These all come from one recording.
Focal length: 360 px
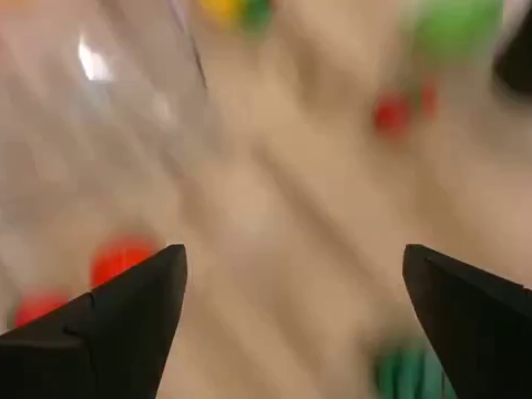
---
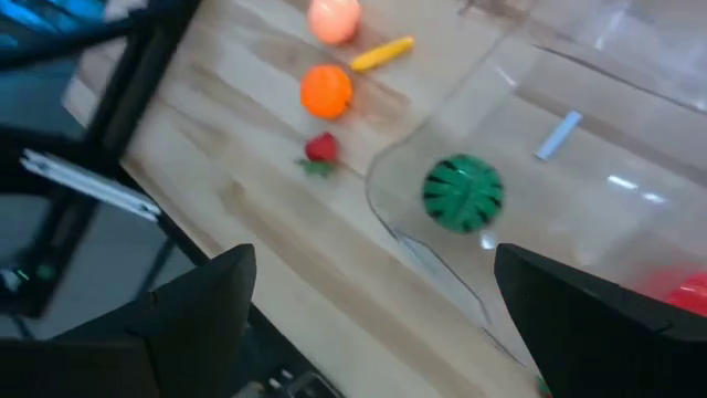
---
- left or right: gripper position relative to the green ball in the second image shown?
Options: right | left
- left
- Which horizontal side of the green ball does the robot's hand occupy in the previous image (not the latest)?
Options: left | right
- left
